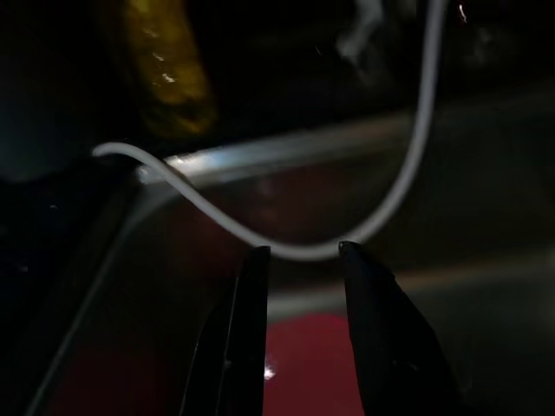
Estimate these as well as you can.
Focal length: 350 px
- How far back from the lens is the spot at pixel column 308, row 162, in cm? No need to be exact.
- 33 cm
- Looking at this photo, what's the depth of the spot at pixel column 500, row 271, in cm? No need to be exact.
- 36 cm
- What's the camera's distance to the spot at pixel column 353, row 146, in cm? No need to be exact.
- 33 cm
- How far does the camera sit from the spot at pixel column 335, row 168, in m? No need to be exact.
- 0.33 m
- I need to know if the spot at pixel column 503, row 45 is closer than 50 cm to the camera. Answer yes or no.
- yes
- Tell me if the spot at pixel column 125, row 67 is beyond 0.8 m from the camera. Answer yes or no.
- no
